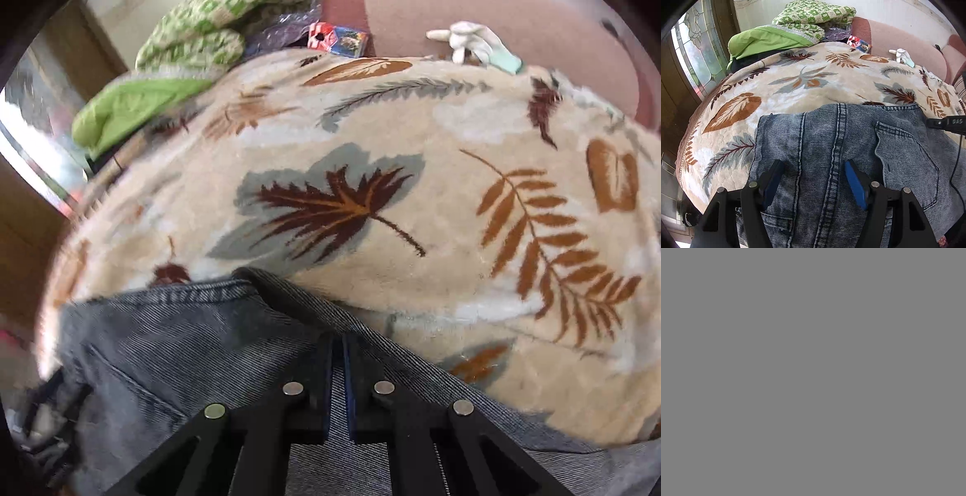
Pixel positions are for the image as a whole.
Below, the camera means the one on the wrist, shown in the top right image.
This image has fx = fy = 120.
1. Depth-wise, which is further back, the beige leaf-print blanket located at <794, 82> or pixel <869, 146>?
the beige leaf-print blanket located at <794, 82>
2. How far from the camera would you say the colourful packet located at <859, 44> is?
0.432 meters
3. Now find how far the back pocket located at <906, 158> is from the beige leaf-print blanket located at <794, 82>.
0.274 meters
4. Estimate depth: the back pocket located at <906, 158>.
0.102 meters
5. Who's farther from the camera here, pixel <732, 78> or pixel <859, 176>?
pixel <732, 78>
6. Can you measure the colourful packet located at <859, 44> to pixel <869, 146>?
0.582 meters
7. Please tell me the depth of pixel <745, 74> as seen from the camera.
0.315 meters
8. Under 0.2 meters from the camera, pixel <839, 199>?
yes
